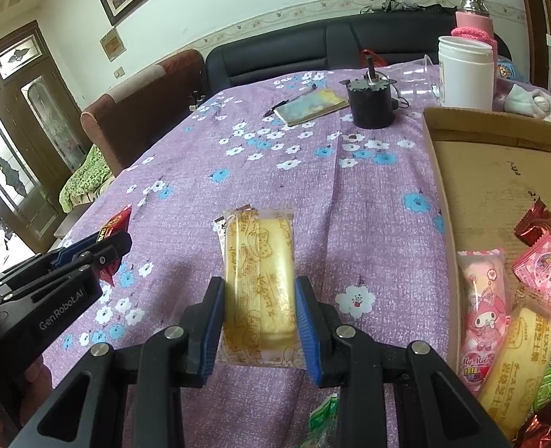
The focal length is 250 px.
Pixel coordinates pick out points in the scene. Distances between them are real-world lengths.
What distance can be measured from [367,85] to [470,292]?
0.852ft

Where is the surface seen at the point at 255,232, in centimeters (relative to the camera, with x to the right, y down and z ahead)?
(-1.1, 0.5, 13.6)

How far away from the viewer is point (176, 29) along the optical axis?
1395 mm

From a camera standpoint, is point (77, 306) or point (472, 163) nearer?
point (77, 306)

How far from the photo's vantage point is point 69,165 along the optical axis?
228.5cm

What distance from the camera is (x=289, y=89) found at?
48.1cm

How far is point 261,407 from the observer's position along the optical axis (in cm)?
12.1

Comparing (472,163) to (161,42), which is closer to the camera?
(472,163)

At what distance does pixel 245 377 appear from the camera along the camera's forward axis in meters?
0.138

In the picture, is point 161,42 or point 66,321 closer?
point 66,321

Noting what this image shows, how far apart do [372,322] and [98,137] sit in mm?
1443

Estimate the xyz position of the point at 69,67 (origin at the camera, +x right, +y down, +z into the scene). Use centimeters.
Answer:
(-248.0, -190.9, 184.1)

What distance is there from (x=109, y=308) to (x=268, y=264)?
19.2 cm

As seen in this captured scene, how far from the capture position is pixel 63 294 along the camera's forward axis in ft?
0.276

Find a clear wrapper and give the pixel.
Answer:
[260, 269]

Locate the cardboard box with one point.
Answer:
[487,129]

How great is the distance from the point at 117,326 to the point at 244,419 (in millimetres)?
149

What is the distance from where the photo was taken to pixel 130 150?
3.863 feet

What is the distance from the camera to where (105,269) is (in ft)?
0.481
